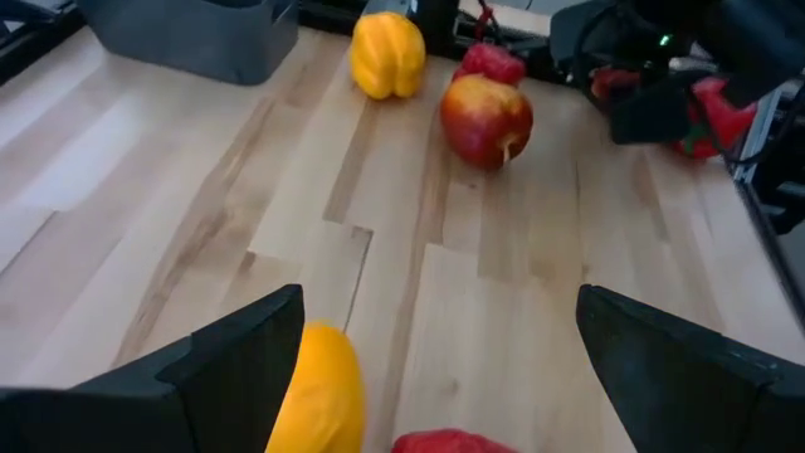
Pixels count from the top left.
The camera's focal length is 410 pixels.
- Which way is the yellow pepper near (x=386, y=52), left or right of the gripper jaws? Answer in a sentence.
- From the hand's current position, the yellow pepper near (x=386, y=52) is to the left.
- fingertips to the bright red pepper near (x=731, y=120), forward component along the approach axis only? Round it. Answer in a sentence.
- Looking down the gripper's axis, the fingertips are behind the bright red pepper near (x=731, y=120) by 0.32 m.
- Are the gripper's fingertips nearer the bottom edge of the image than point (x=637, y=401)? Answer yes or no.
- No.
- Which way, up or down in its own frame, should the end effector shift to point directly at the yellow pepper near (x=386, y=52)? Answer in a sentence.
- To aim directly at the yellow pepper near (x=386, y=52), the end effector must shift, in its own frame, up.
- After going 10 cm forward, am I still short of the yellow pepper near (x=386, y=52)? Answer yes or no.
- yes
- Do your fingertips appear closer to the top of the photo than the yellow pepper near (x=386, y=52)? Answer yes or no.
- No.
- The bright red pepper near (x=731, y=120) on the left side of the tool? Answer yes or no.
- no
